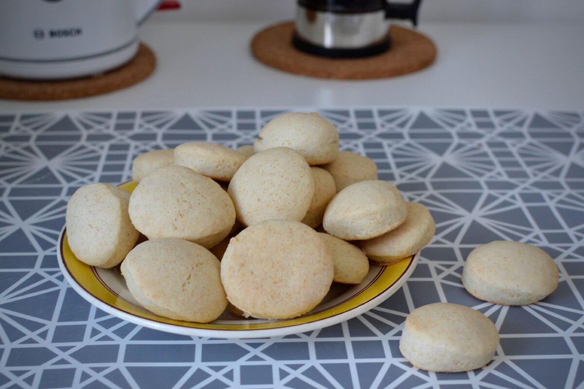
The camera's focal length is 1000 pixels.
The estimate for the length of the round cork mat @ <344, 69> is 17.9 cm.
The estimate for the length of the plate of biscuits @ <244, 235> is 21.8 cm.
From the image, the width of the pale baked cookie @ <277, 270> is estimated at 6.2 cm.
For the plate of biscuits @ <244, 235> versus the round cork mat @ <344, 69>, closer to the camera is the plate of biscuits.
